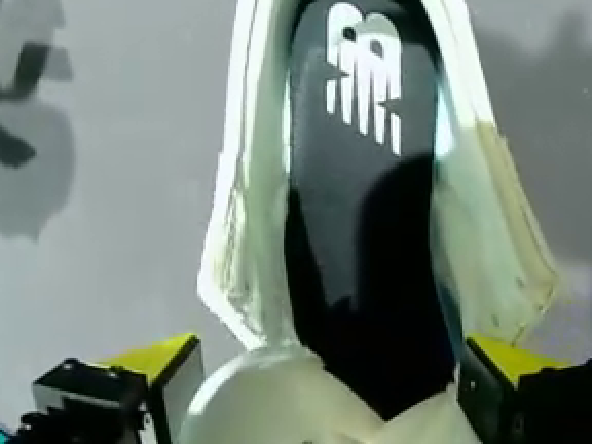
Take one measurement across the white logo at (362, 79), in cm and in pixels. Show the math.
Actual size ≈ 2.7 cm
Endpoints: (334, 79), (401, 79)
Size in the image = 401 − 334 = 67 px
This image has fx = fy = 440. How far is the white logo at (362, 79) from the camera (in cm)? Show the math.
Distance from the camera = focal length × actual size / size in the image = 440 × 2.7 / 67 = 17.7 cm
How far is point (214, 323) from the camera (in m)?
0.227
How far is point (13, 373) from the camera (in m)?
0.258
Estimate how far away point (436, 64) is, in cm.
16.2
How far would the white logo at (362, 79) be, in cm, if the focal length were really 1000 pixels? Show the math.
Distance from the camera = focal length × actual size / size in the image = 1000 × 2.7 / 67 = 40.3 cm
